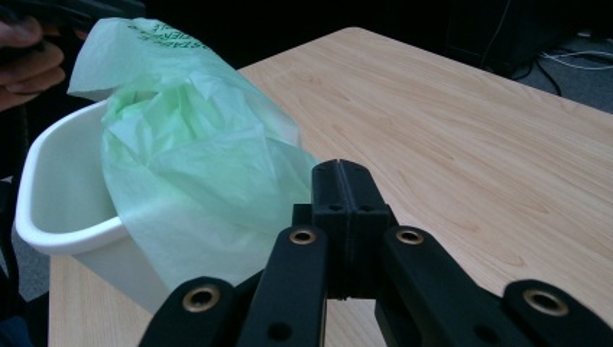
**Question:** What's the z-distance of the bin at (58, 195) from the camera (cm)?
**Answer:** I'd estimate 16.8 centimetres.

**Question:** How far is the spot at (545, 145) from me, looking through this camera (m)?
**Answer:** It's about 0.339 metres away.

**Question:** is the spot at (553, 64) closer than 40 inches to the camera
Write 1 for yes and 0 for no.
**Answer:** 0

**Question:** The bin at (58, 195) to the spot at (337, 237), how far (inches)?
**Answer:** Around 6.5 inches, point to point.

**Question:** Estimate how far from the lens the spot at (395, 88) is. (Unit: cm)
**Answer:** Roughly 46.4 centimetres.

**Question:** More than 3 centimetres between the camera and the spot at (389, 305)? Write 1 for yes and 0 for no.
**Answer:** 1

